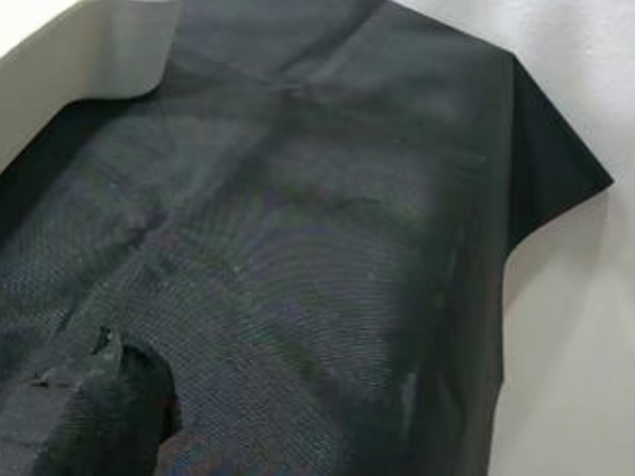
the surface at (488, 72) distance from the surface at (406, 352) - 0.288m
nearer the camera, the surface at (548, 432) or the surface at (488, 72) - The surface at (488, 72)
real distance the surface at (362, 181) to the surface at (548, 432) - 0.404m
